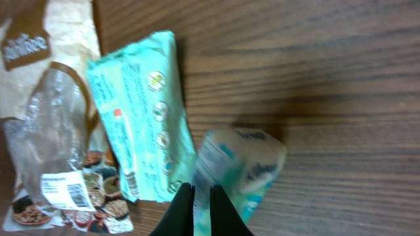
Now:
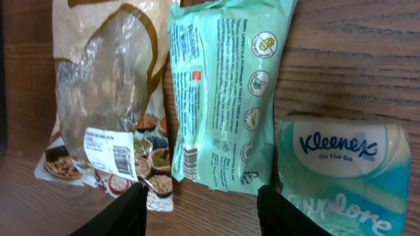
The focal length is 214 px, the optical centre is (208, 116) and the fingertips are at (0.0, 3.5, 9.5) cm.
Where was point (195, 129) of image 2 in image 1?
[129, 156]
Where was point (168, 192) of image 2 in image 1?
[125, 214]
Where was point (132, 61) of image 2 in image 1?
[68, 109]
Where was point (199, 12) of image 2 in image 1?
[106, 62]
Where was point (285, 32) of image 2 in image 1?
[172, 66]
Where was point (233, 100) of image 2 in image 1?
[146, 128]
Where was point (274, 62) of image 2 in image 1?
[167, 92]
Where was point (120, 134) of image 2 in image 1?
[70, 174]
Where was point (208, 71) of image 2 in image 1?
[124, 107]
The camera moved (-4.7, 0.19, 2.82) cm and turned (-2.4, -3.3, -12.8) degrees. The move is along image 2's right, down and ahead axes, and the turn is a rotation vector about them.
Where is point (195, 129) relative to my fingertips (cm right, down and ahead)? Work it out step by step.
Same point in image 1: (129, 156)
Lens distortion: small
Corrected for the turn = (129, 156) rotated by (2.4, 3.3, 12.8) degrees = (137, 130)
Parallax in x = 137 - 195 = -58 px
Pixels from centre = 137 - 208 = -71 px
Depth = (focal length · move right - pixels from centre · move ahead) / parallax = (214 · (-4.7) - (-71) · 2.82) / (-58) = (-1005.8 - (-200.22)) / (-58) = -805.58 / (-58) = 13.9 cm
Right of the camera = (x - centre x) · depth / focal length = (195 - 208) · 13.9 / 214 = -0.8 cm
Down from the camera = (y - centre y) · depth / focal length = (129 - 116) · 13.9 / 214 = 0.8 cm
From the fingertips = (right, down, depth) - fingertips = (-0.8, 0.8, 13.9) - (0.0, 3.5, 9.5) = (-0.8, -2.7, 4.4) cm
Between the fingers? no
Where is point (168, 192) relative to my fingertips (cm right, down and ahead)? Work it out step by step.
Same point in image 1: (125, 214)
Lens distortion: small
Corrected for the turn = (125, 214) rotated by (2.4, 3.3, 12.8) degrees = (122, 183)
Parallax in x = 122 - 168 = -46 px
Pixels from centre = 122 - 208 = -86 px
Depth = (focal length · move right - pixels from centre · move ahead) / parallax = (214 · (-4.7) - (-86) · 2.82) / (-46) = (-1005.8 - (-242.52)) / (-46) = -763.28 / (-46) = 16.6 cm
Right of the camera = (x - centre x) · depth / focal length = (168 - 208) · 16.6 / 214 = -3.1 cm
Down from the camera = (y - centre y) · depth / focal length = (192 - 116) · 16.6 / 214 = 5.9 cm
From the fingertips = (right, down, depth) - fingertips = (-3.1, 5.9, 16.6) - (0.0, 3.5, 9.5) = (-3.1, 2.4, 7.1) cm
Between the fingers? no
